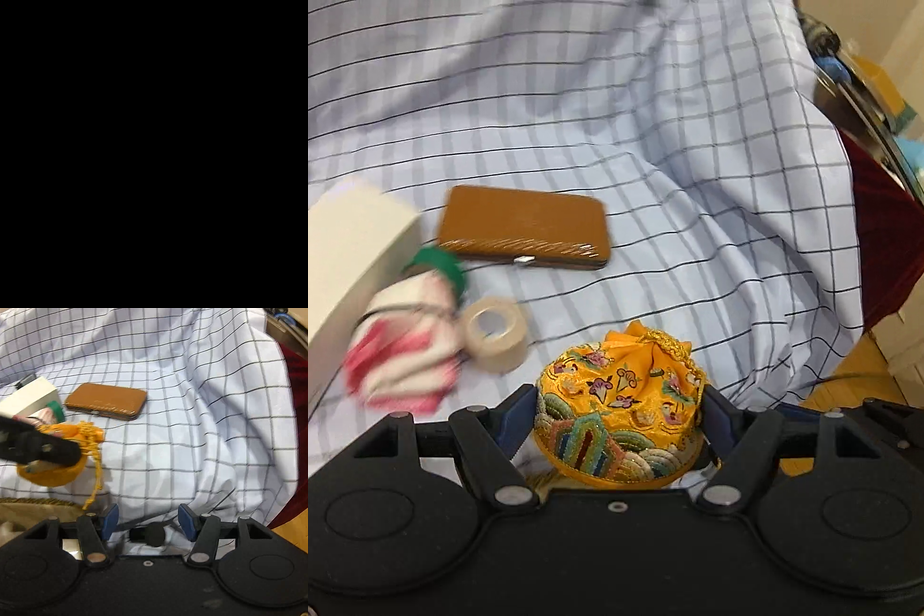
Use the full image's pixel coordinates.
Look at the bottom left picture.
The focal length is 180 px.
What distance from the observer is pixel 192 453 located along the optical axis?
0.262 meters

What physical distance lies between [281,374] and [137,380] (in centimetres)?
30.3

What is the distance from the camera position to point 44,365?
397mm

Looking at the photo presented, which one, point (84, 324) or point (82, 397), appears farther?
point (84, 324)

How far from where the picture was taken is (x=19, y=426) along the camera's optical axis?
0.065 m

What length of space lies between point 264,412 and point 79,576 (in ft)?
0.818

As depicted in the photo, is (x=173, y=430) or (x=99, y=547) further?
(x=173, y=430)

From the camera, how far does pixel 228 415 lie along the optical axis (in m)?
0.267

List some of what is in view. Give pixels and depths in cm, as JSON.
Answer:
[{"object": "checked cloth", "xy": [192, 426], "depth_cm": 28.4}]

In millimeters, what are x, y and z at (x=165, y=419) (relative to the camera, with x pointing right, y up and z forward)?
(20, 73, 295)

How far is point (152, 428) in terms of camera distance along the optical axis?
10.83 inches

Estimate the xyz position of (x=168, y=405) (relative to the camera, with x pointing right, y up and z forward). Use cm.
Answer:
(2.8, 10.5, 31.8)

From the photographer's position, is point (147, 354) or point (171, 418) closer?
point (171, 418)

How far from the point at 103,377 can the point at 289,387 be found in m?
0.383

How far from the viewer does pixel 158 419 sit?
0.294 metres

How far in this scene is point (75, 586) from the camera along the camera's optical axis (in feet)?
0.129

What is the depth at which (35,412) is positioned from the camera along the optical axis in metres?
0.235

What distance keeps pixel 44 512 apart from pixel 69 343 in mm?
440
